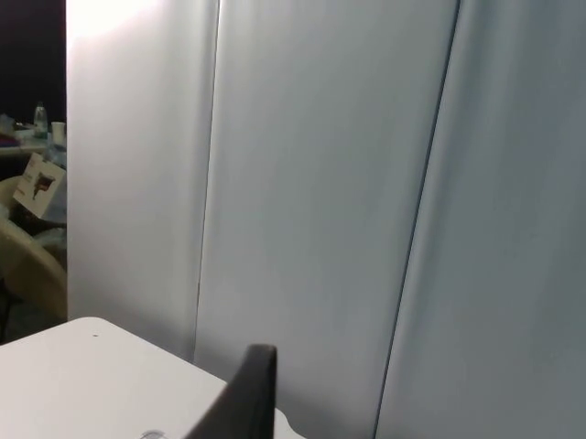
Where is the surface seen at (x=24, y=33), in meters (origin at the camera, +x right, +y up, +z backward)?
(-1.208, 0.915, -2.540)

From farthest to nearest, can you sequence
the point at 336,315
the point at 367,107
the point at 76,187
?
the point at 76,187 > the point at 336,315 > the point at 367,107

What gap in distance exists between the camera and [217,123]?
932 mm

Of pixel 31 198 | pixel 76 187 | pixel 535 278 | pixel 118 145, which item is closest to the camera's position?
pixel 535 278

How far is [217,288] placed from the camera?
1022 mm

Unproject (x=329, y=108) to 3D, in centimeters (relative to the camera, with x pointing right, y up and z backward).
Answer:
(5.3, 18.2, -79.5)

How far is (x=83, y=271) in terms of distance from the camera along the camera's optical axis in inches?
49.66

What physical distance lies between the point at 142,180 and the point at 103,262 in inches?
9.48

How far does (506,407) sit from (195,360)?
0.593 meters

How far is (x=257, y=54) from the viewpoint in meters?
0.851

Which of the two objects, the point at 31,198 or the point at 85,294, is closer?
the point at 85,294

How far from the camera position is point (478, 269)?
2.359ft

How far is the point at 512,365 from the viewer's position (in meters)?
0.723

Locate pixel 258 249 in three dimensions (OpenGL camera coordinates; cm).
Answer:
(-5.6, -2.3, -94.0)

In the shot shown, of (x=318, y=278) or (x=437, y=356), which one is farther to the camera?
(x=318, y=278)

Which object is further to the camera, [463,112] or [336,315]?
[336,315]

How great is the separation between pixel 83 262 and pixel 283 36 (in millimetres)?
720

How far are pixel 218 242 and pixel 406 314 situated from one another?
369mm

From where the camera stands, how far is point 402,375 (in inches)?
32.44

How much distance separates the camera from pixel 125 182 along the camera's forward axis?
1.112m

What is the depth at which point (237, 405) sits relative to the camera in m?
0.087

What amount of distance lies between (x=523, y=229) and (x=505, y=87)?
0.169 m

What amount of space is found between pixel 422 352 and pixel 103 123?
75.1 centimetres
